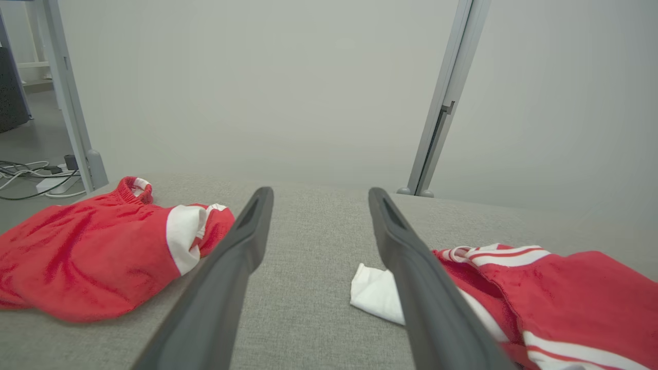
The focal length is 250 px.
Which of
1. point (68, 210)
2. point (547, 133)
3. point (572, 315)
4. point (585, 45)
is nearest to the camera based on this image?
point (572, 315)

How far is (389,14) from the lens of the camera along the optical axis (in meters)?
0.56

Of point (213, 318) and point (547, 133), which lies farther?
point (547, 133)

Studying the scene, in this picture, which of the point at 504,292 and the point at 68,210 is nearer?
the point at 504,292

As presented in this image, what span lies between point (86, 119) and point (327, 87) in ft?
2.34

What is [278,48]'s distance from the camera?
0.60 m

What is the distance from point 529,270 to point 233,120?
0.69 meters

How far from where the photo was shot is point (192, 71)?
63.7cm

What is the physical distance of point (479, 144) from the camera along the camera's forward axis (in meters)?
0.68

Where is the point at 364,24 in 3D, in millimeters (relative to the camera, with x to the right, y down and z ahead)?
(83, -360, 573)

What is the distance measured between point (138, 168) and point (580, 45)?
1.24 m

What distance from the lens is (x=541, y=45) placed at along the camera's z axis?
56.7 centimetres

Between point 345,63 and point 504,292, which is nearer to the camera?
point 504,292

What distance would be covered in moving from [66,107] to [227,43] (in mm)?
541

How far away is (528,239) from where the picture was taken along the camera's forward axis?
0.35m

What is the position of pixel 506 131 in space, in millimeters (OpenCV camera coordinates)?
(474, -132, 660)

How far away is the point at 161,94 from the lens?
0.67 meters

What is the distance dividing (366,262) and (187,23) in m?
0.68

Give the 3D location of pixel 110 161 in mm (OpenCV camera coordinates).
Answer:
(-678, -62, 766)

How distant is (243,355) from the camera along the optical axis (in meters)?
0.18

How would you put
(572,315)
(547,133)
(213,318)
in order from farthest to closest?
(547,133)
(572,315)
(213,318)

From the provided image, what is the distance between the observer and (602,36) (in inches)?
21.48

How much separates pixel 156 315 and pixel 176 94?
2.077ft
